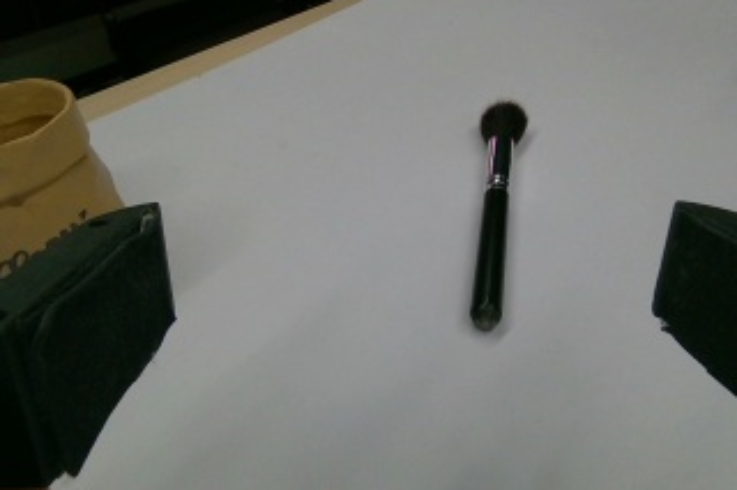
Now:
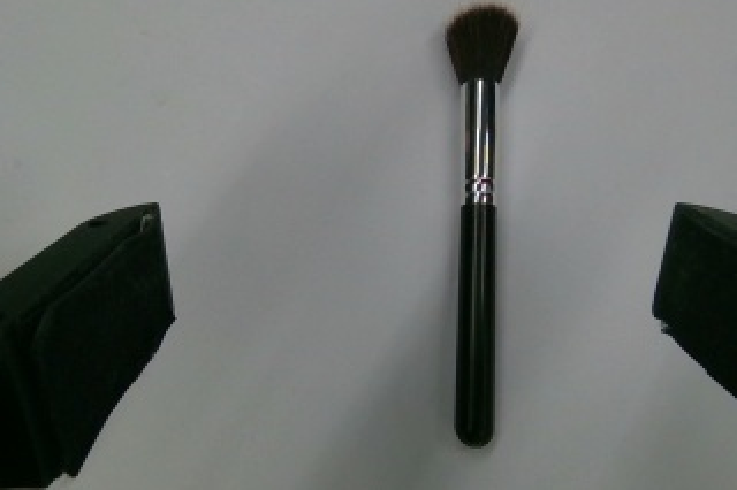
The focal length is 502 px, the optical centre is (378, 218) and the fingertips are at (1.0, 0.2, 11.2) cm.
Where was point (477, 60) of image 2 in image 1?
[499, 126]
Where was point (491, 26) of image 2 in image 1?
[510, 110]
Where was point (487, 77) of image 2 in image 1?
[505, 134]
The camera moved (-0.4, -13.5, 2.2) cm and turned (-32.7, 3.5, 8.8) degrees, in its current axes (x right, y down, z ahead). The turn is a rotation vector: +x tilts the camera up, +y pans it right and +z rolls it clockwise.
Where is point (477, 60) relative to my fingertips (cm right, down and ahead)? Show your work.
Match in image 1: (499, 126)
Lens distortion: small
With the camera's turn undone = (499, 126) rotated by (32.7, -3.5, -8.8) degrees = (455, -271)
Parallax in y = -271 - 60 = -331 px
Pixels from centre = -271 - 218 = -489 px
Depth = (focal length · move down - pixels from centre · move ahead) / parallax = (502 · (-13.5) - (-489) · 2.2) / (-331) = (-6777 - (-1075.8)) / (-331) = -5701.2 / (-331) = 17.2 cm
Right of the camera = (x - centre x) · depth / focal length = (477 - 378) · 17.2 / 502 = 3.4 cm
Down from the camera = (y - centre y) · depth / focal length = (60 - 218) · 17.2 / 502 = -5.4 cm
From the fingertips = (right, down, depth) - fingertips = (3.4, -5.4, 17.2) - (1.0, 0.2, 11.2) = (2.4, -5.6, 6.0) cm
Between the fingers? no
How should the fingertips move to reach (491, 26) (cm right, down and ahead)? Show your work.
Match in image 1: (510, 110)
Lens distortion: small
With the camera's turn undone = (510, 110) rotated by (32.7, -3.5, -8.8) degrees = (469, -303)
Parallax in y = -303 - 26 = -329 px
Pixels from centre = -303 - 218 = -521 px
Depth = (focal length · move down - pixels from centre · move ahead) / parallax = (502 · (-13.5) - (-521) · 2.2) / (-329) = (-6777 - (-1146.2)) / (-329) = -5630.8 / (-329) = 17.1 cm
Right of the camera = (x - centre x) · depth / focal length = (491 - 378) · 17.1 / 502 = 3.8 cm
Down from the camera = (y - centre y) · depth / focal length = (26 - 218) · 17.1 / 502 = -6.5 cm
From the fingertips = (right, down, depth) - fingertips = (3.8, -6.5, 17.1) - (1.0, 0.2, 11.2) = (2.8, -6.7, 5.9) cm
Between the fingers? no
